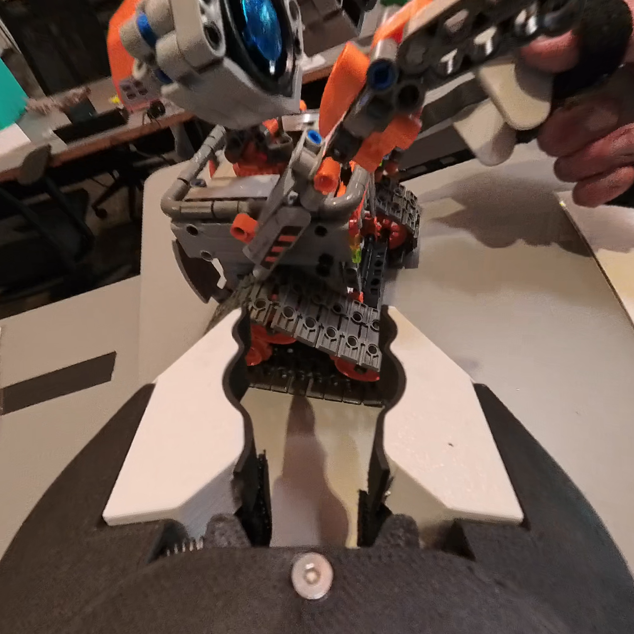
Going by depth from the camera, is the spot at pixel <134, 344> the nearer one relative to the spot at pixel <176, 42>?
A: Yes
B: No
-> B
What distance is the spot at pixel <404, 385> from the camera at?
A: 0.059 meters
B: 0.089 meters
C: 0.134 meters
D: 0.039 meters
-> B
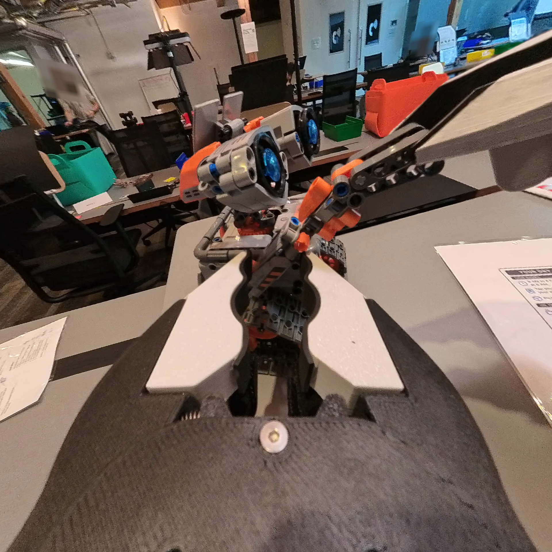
Going by depth from the camera, is the spot at pixel <139, 289> the nearer one relative to the spot at pixel <260, 156>?
A: No
B: Yes
-> A
What distance is the spot at pixel <396, 166> from the camera at?
A: 0.053 meters
B: 0.088 meters
-> B
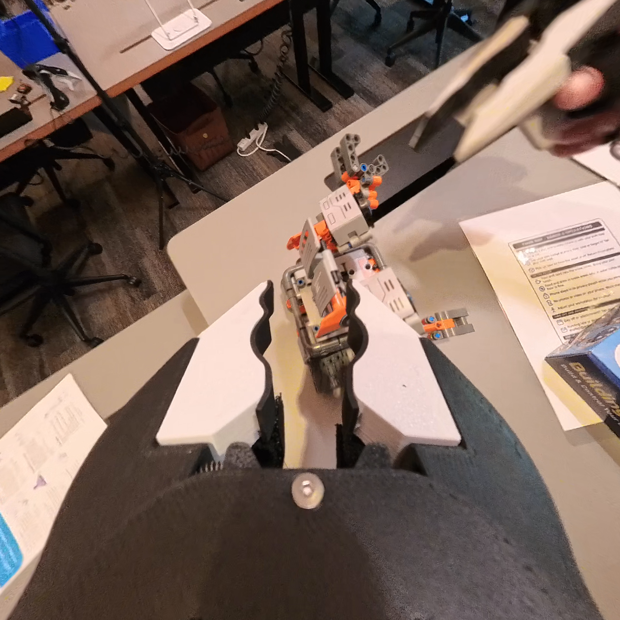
Going by depth from the camera, is the spot at pixel <207, 359> the nearer one relative to the spot at pixel <36, 248>?
A: Yes
B: No
-> A
What distance is the spot at pixel <146, 38> from the camera at?
A: 1.090 meters
B: 2.197 meters
-> A
